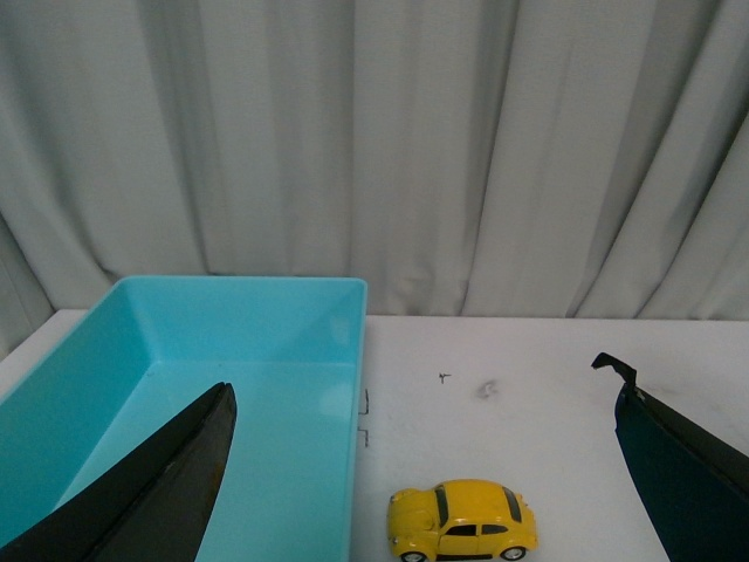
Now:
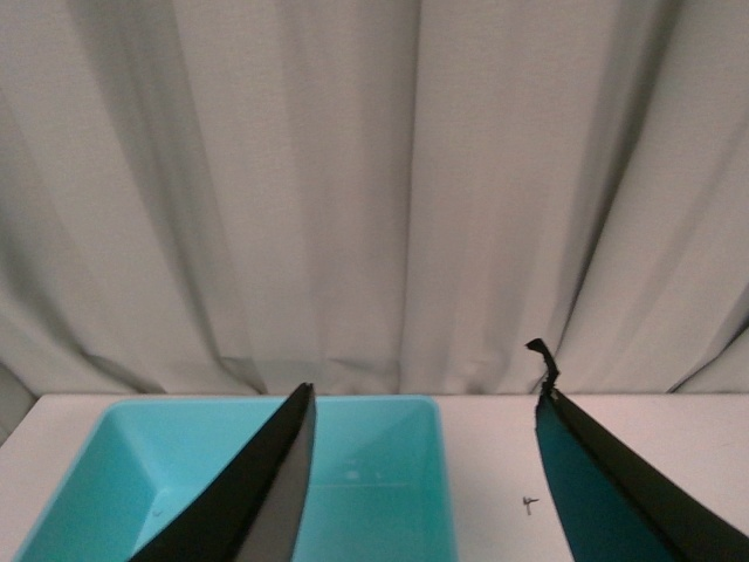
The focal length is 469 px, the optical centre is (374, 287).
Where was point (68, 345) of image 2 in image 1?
[90, 257]
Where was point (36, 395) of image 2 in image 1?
[55, 308]
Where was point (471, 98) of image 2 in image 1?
[386, 54]
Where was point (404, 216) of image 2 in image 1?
[348, 145]
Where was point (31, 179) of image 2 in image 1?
[86, 107]
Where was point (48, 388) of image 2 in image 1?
[65, 302]
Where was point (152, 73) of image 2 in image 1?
[180, 34]
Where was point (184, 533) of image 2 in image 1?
on the gripper
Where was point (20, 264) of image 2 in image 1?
[65, 180]
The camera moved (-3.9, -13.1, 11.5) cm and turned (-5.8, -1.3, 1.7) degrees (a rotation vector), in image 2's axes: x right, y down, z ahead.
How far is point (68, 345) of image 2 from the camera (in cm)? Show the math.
Same point in image 1: (90, 257)
Lens distortion: small
Without the rotation = (90, 257) rotated by (5.8, 1.3, -1.7) degrees = (100, 218)
Shift in y = 218 - 345 = -127 px
Pixels from centre = 218 - 287 = -69 px
Depth = (focal length * move down - pixels from centre * move ahead) / shift = (469 * (-13.1) - (-69) * 11.5) / (-127) = (-6143.9 - (-793.5)) / (-127) = -5350.4 / (-127) = 42.1 cm
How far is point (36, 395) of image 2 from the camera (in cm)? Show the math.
Same point in image 1: (55, 308)
Lens distortion: small
Without the rotation = (55, 308) rotated by (5.8, 1.3, -1.7) degrees = (71, 270)
Shift in y = 270 - 395 = -125 px
Pixels from centre = 270 - 287 = -17 px
Depth = (focal length * move down - pixels from centre * move ahead) / shift = (469 * (-13.1) - (-17) * 11.5) / (-125) = (-6143.9 - (-195.5)) / (-125) = -5948.4 / (-125) = 47.6 cm
